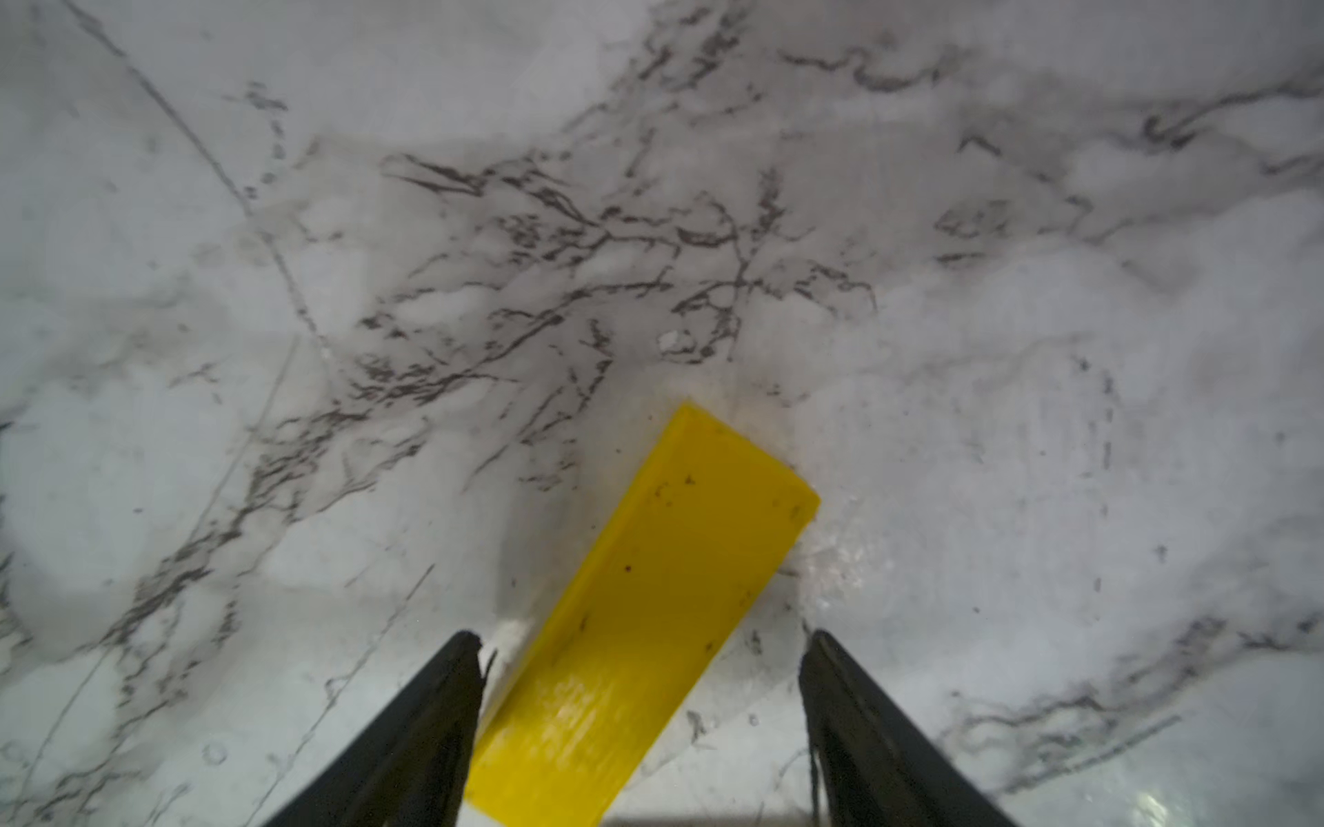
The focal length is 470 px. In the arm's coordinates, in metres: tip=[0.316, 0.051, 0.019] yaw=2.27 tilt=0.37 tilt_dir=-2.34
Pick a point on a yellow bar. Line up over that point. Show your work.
Yellow bar: at (645, 608)
Where the gripper would land: (651, 669)
Error right in the picture: about -0.002 m
Error up in the picture: about 0.013 m
Picture right, in the arm's axes = (cos(yaw), sin(yaw)) = (cos(2.27), sin(2.27)) = (-0.644, 0.765)
Picture up, in the arm's axes = (-sin(yaw), cos(yaw)) = (-0.765, -0.644)
Move = error right * picture right + error up * picture up = -0.002 * (-0.644, 0.765) + 0.013 * (-0.765, -0.644) = (-0.009, -0.010) m
New position = tip + move = (0.316, 0.051) + (-0.009, -0.010) = (0.307, 0.041) m
Length of the move = sqrt((-0.009)^2 + (-0.010)^2) = 0.013 m
Lined up to begin with (within 0.02 m)? 0.013 < 0.02, so yes
